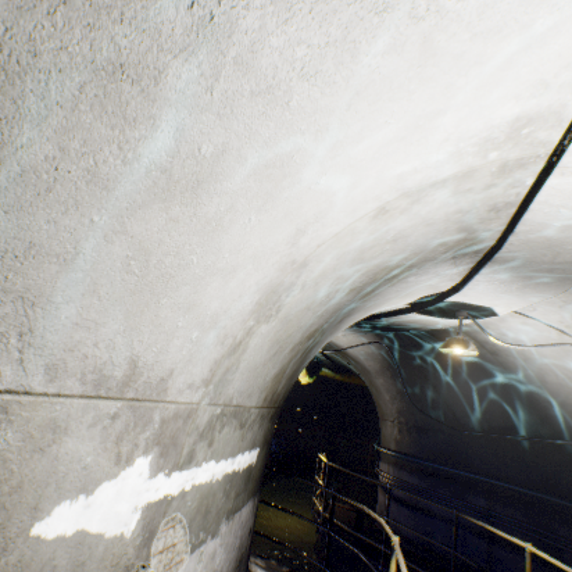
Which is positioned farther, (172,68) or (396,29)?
(396,29)

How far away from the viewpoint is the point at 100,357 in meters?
1.55

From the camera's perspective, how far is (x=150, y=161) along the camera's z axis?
125 cm

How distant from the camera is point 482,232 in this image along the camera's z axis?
3593 millimetres

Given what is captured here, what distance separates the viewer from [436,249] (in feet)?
12.4

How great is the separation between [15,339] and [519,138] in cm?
245

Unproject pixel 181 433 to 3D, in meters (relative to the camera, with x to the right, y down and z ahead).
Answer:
(-0.59, 0.82, 2.43)

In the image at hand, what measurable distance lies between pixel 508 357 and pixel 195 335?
19.6ft

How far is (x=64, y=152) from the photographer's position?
1.02m

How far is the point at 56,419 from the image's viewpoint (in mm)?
1434

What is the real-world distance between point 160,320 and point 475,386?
23.4 feet

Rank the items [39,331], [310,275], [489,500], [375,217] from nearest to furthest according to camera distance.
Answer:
[39,331], [375,217], [310,275], [489,500]

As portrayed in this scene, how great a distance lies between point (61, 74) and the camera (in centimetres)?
90

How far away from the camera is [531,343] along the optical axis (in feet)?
20.3

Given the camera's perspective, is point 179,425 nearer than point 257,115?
No

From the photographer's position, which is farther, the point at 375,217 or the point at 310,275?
the point at 310,275

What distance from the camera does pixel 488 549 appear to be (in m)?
7.45

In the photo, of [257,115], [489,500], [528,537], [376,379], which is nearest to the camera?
[257,115]

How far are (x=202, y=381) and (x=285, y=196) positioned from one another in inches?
45.5

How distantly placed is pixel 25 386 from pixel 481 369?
738cm

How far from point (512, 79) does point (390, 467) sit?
9.16 m

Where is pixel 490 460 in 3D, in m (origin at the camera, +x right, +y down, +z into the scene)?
(3.31, 2.87, 7.70)

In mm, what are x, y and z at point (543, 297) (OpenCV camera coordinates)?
(2551, 119, 4749)
